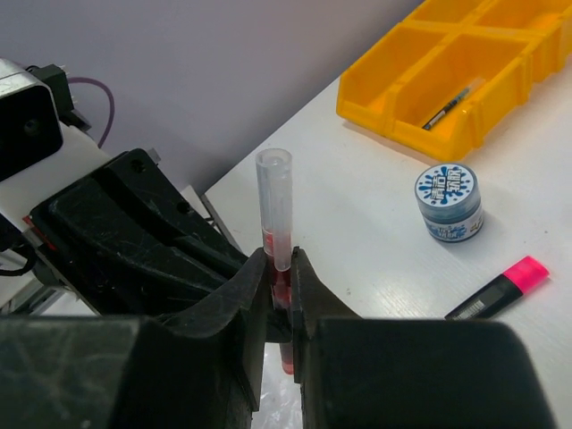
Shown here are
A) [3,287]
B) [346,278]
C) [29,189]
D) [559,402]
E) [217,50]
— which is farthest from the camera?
[3,287]

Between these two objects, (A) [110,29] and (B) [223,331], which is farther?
(A) [110,29]

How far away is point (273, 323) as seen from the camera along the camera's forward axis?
154 mm

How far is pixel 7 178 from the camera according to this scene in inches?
6.05

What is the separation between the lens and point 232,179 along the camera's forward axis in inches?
27.43

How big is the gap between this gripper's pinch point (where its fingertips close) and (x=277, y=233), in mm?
32

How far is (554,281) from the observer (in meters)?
0.34

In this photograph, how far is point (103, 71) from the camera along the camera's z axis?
56.1 centimetres

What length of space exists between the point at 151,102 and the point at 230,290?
2.020ft

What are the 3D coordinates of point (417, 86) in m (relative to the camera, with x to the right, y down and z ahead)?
(0.179, -0.181, 0.503)

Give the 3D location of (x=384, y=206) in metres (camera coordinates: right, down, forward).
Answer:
(0.125, -0.007, 0.483)

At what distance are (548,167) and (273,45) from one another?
0.51 meters

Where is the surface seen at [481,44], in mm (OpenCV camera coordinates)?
(263, -235, 486)

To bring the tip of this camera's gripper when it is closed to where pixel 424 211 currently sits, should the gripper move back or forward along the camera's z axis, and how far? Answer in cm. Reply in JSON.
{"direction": "forward", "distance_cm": 23.7}

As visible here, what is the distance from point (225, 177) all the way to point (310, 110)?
0.720ft

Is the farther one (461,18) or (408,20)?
(461,18)

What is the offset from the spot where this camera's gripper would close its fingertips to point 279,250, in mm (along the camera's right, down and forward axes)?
(1, -5, -24)

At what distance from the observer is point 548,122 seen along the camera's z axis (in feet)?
1.44

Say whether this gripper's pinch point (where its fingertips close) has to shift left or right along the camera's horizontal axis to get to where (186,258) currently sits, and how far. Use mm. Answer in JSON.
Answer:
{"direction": "left", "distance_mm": 45}

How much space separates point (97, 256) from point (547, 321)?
371 millimetres

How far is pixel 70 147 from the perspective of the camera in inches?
6.67

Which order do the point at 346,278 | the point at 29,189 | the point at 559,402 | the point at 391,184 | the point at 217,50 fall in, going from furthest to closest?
the point at 217,50, the point at 391,184, the point at 346,278, the point at 559,402, the point at 29,189

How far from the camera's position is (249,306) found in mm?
88

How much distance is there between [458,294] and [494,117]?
244 millimetres

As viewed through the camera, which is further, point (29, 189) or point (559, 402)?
point (559, 402)

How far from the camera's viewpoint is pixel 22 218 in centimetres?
15.5

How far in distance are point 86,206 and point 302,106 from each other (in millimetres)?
672
